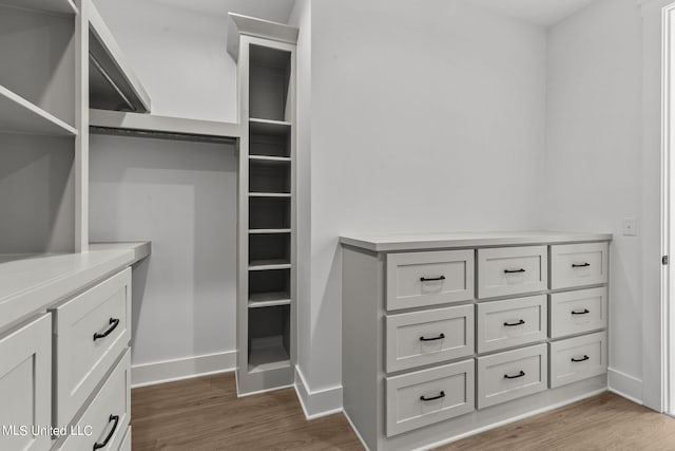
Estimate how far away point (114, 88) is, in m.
1.832
